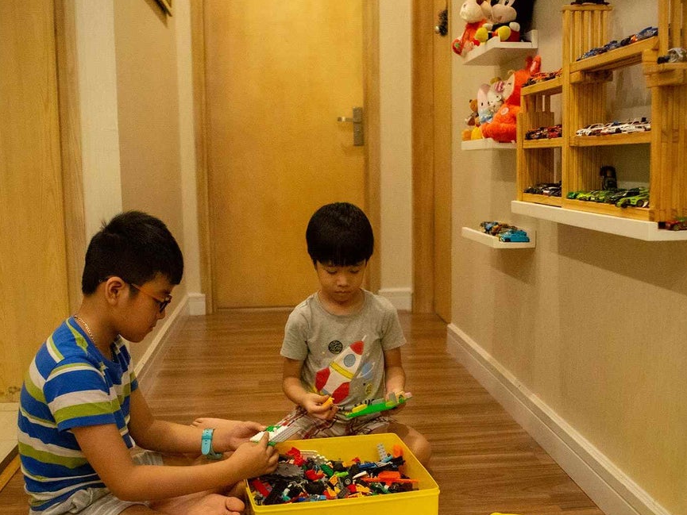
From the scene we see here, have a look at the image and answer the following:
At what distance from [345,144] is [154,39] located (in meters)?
1.08

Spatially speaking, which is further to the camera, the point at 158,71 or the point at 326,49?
the point at 326,49

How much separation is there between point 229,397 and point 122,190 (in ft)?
2.13

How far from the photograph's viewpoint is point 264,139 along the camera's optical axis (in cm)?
360

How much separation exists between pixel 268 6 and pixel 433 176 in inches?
41.1

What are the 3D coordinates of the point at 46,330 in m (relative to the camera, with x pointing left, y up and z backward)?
(0.78, -0.19, -2.10)

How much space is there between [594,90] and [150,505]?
1097 mm

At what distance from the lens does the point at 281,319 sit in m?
3.46

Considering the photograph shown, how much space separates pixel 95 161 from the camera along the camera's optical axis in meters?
2.08

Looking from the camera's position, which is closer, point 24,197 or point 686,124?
point 686,124

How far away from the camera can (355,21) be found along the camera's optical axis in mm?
3549

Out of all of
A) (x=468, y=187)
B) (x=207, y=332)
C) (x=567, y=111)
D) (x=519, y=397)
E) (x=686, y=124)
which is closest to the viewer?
(x=686, y=124)

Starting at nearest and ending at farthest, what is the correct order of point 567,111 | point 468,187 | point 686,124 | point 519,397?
point 686,124 < point 567,111 < point 519,397 < point 468,187

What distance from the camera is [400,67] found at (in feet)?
11.5

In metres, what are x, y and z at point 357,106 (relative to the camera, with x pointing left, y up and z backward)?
(-0.06, 0.67, -3.59)

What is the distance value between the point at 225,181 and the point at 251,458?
242 cm

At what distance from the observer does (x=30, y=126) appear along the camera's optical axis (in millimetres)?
2046

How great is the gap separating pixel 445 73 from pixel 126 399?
6.69ft

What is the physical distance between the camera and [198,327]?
3.33 meters

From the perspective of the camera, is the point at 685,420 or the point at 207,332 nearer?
the point at 685,420

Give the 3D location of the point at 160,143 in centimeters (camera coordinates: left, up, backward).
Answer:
(65, 41, -288)

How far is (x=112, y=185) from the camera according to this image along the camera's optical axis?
209 cm

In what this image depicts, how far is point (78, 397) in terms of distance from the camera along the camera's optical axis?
1203 millimetres
